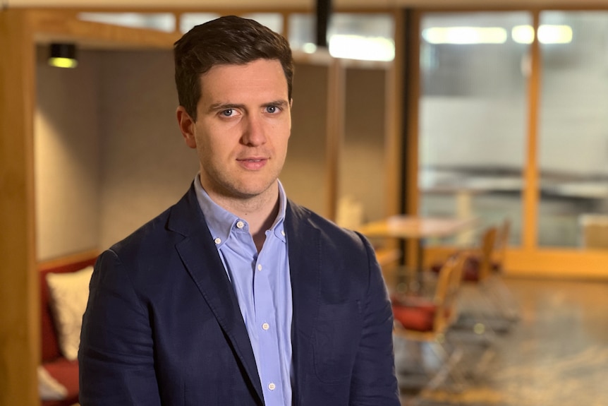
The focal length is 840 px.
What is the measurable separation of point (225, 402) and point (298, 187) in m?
3.89

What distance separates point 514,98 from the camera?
1153cm

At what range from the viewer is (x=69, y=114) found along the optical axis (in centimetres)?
355

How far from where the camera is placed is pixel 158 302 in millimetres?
1495

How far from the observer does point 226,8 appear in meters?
12.2

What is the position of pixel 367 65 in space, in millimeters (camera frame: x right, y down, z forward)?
(674, -1452, 8867)

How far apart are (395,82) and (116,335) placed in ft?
34.8

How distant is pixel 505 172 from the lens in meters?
11.6

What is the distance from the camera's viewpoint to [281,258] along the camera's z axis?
1651 millimetres

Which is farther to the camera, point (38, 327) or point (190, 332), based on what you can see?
point (38, 327)

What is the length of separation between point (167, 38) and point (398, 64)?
8093 millimetres

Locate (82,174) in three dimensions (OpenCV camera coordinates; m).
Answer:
(-0.94, -0.12, 3.56)

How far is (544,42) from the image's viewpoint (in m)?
11.5

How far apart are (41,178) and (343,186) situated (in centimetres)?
462

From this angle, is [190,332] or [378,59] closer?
[190,332]

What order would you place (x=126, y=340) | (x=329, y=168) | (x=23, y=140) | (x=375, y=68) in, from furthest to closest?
(x=375, y=68)
(x=329, y=168)
(x=23, y=140)
(x=126, y=340)

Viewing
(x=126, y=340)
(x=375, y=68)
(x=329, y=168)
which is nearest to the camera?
(x=126, y=340)

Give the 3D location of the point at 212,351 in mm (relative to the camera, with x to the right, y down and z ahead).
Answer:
(-163, 266, 1502)

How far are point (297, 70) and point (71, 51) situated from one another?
2.18m

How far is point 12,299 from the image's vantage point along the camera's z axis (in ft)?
11.2

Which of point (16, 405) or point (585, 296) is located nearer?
point (16, 405)

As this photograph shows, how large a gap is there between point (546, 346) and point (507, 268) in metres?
4.37

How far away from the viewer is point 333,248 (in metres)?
1.69
